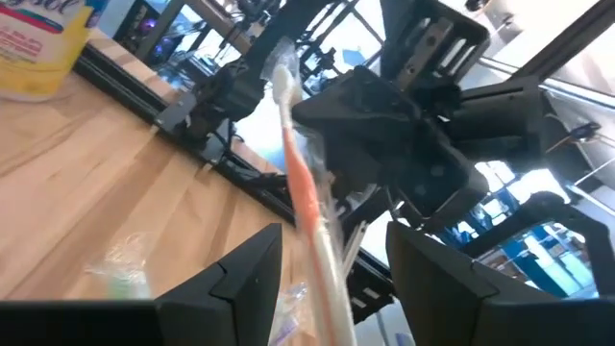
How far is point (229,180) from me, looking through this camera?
~59.3 centimetres
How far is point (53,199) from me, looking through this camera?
~32.3 centimetres
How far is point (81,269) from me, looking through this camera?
~29.6 centimetres
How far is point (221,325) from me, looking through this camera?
~5.1 centimetres
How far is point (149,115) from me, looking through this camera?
~52.8 centimetres
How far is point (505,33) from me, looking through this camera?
~399.2 centimetres
